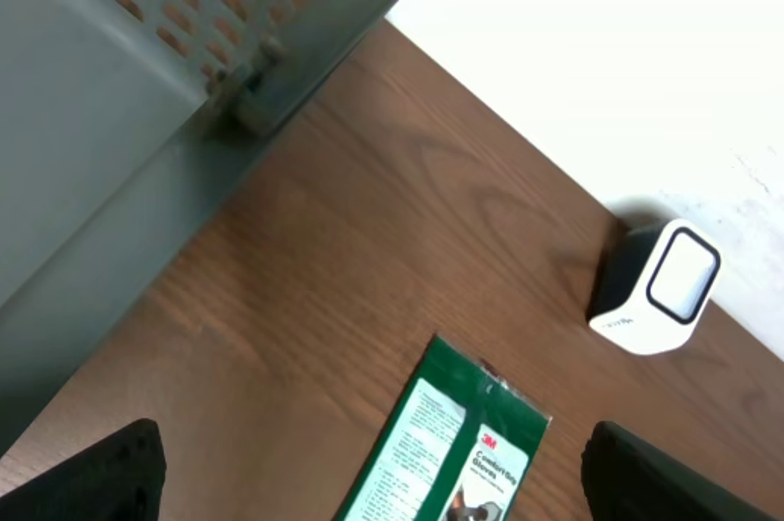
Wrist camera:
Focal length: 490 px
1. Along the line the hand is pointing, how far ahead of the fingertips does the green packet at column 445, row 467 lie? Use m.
0.221 m
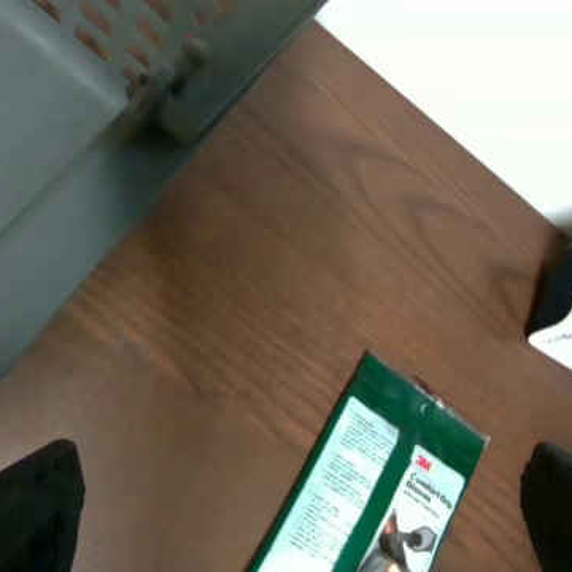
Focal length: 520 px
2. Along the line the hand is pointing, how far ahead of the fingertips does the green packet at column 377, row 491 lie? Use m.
0.220 m
